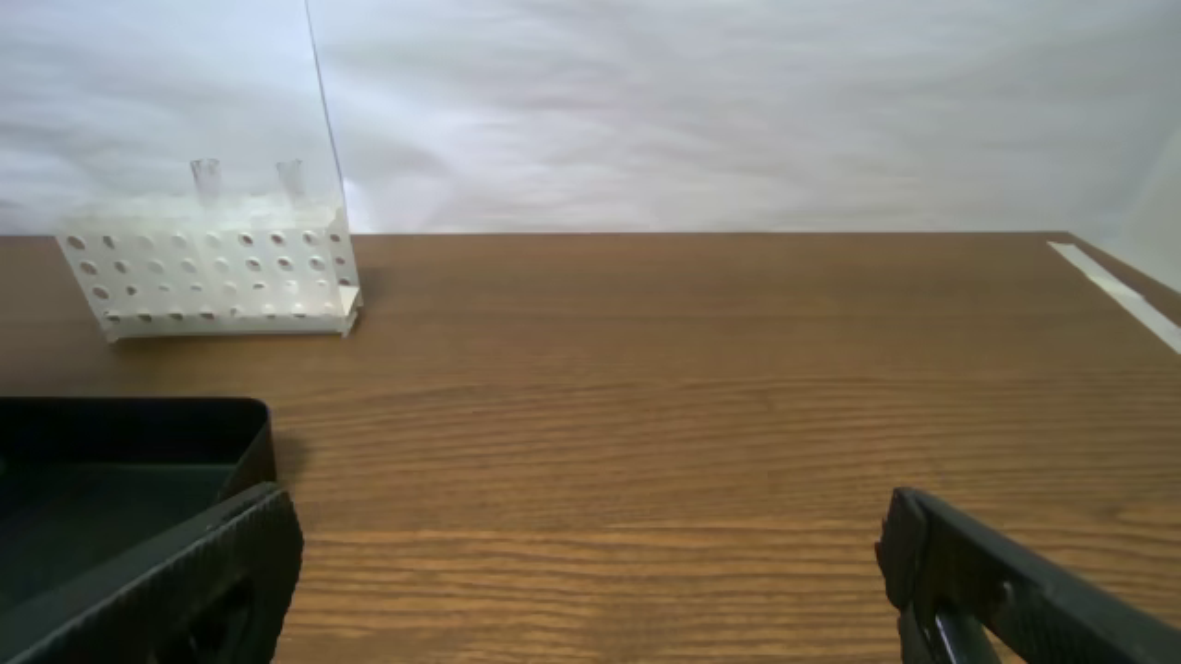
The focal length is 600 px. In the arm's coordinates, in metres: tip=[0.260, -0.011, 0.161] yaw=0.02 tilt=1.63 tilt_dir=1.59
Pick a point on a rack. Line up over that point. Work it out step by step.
Rack: at (213, 281)
Where the gripper would land: below the image
Error right in the image ~ -0.292 m
Error up in the image ~ 0.302 m
Image right, in the arm's axes = (cos(yaw), sin(yaw)) = (cos(0.02), sin(0.02)) = (1.000, 0.020)
Image up, in the arm's axes = (-sin(yaw), cos(yaw)) = (-0.020, 1.000)
Move = error right * image right + error up * image up = -0.292 * (1.000, 0.020) + 0.302 * (-0.020, 1.000) = (-0.298, 0.296) m
Target = tip + move = (0.260, -0.011) + (-0.298, 0.296) = (-0.038, 0.285) m
Distance to move = sqrt((-0.298)**2 + 0.296**2) = 0.420 m
Lined up before the move (within 0.02 m)? 0.420 >= 0.02, so no
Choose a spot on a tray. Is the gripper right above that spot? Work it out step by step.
Tray: at (130, 428)
Where the gripper would land: below the image
Error right in the image ~ -0.262 m
Error up in the image ~ 0.166 m
Image right, in the arm's axes = (cos(yaw), sin(yaw)) = (cos(0.02), sin(0.02)) = (1.000, 0.020)
Image up, in the arm's axes = (-sin(yaw), cos(yaw)) = (-0.020, 1.000)
Move = error right * image right + error up * image up = -0.262 * (1.000, 0.020) + 0.166 * (-0.020, 1.000) = (-0.265, 0.161) m
Target = tip + move = (0.260, -0.011) + (-0.265, 0.161) = (-0.005, 0.150) m
Distance to move = sqrt((-0.265)**2 + 0.161**2) = 0.310 m
Lined up (within 0.02 m)? 0.310 >= 0.02, so no
